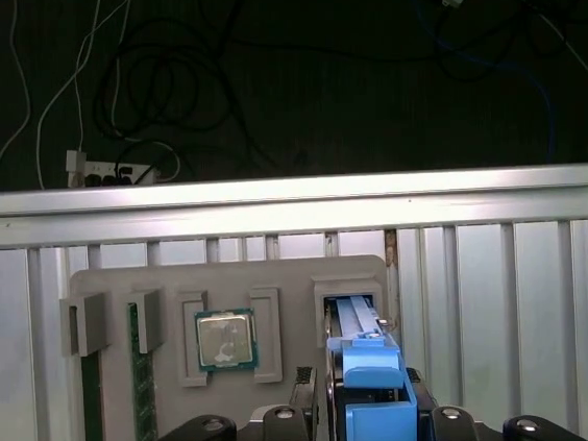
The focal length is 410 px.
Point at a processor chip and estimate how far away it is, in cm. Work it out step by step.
Pixel: (226, 339)
Opposite edges: (223, 310), (229, 369)
Apparent span = sqrt((229 - 223)^2 + (369 - 310)^2) = 59 px
Physical span ≈ 3.8 cm
Depth = focal length * physical span / apparent span = 410 * 3.8 / 59 = 26.4 cm
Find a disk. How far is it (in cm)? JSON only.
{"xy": [372, 382], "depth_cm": 12.2}
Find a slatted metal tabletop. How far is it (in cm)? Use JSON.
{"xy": [521, 284], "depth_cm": 28.1}
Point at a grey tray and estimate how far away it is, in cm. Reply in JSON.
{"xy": [283, 272], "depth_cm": 27.0}
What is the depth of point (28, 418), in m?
0.273
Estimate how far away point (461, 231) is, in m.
0.281
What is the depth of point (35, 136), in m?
1.113
